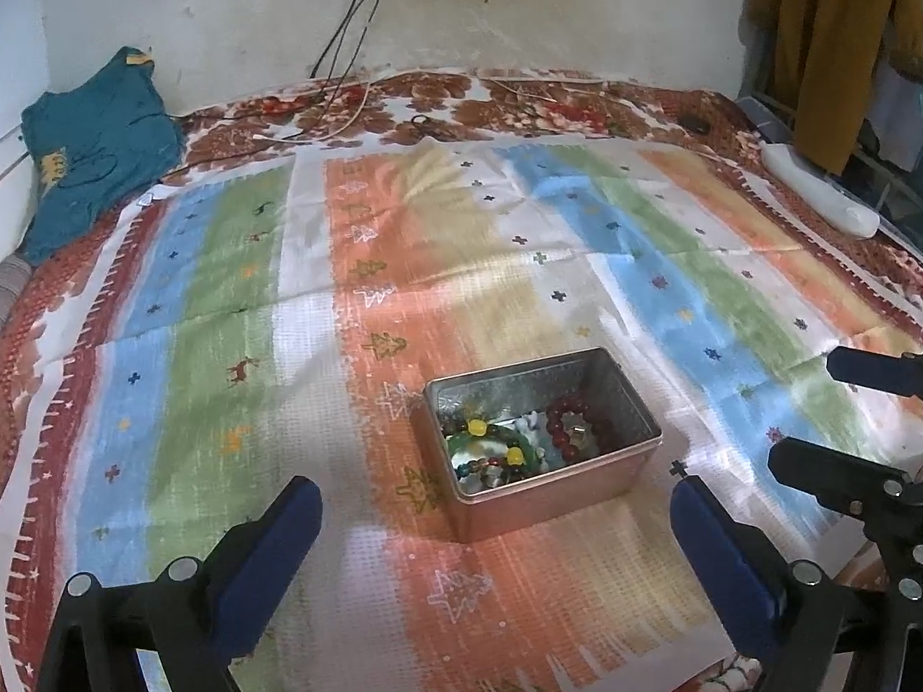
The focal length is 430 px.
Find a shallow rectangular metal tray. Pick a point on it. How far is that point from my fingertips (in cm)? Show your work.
Where the fingertips would meet: pixel (494, 474), depth ≈ 13.1 cm
Shallow rectangular metal tray: pixel (501, 395), depth ≈ 31.8 cm
Ahead = object depth − fingertip depth = 31.8 − 13.1 = 18.7 cm
Right of the fingertips ≈ 0.5 cm
Down from the fingertips ≈ -1.0 cm
Distance = √(ahead² + right² + down²) = √(18.7² + 0.5² + (-1.0)²) = 18.7 cm
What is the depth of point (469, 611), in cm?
23.2
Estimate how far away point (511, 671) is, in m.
0.198
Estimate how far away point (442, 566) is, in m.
0.256
